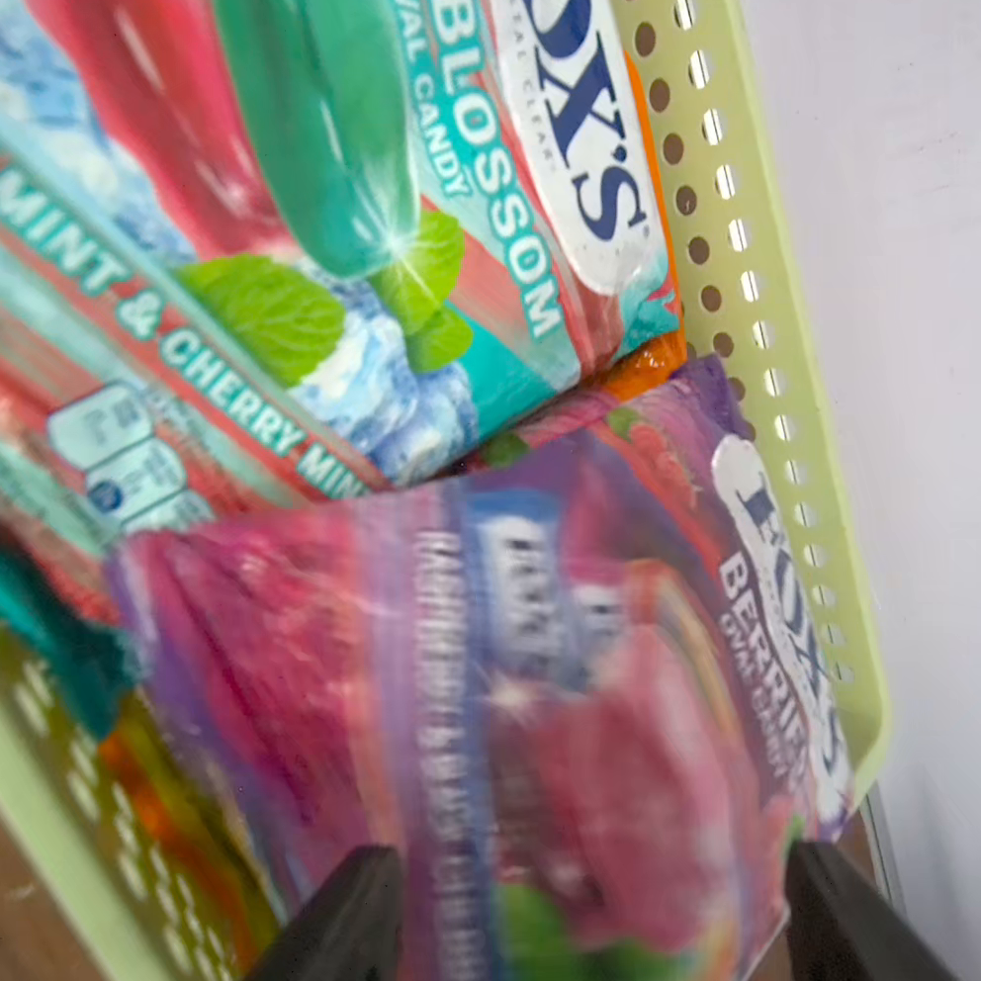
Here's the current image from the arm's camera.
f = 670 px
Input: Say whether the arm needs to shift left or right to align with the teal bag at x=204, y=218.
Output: Left
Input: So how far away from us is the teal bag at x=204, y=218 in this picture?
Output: 0.105 metres
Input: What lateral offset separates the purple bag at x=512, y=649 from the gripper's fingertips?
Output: Left: 0.009 metres
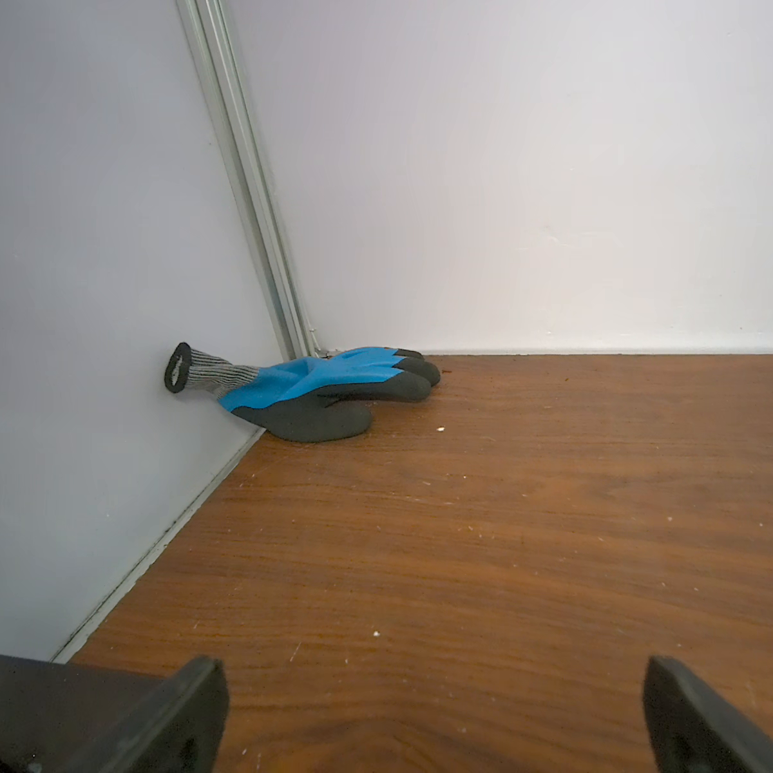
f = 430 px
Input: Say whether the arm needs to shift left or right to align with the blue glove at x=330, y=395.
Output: Left
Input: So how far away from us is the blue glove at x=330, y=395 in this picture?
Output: 0.399 metres
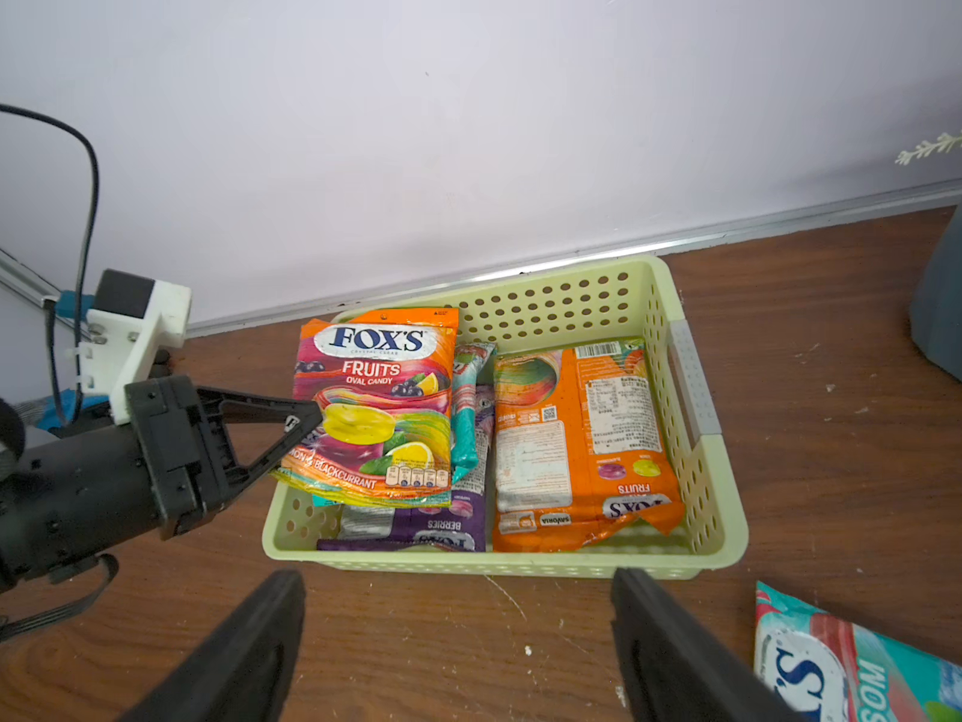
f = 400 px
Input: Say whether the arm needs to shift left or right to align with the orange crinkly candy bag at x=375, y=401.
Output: Left
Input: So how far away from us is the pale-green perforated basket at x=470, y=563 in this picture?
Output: 0.248 metres
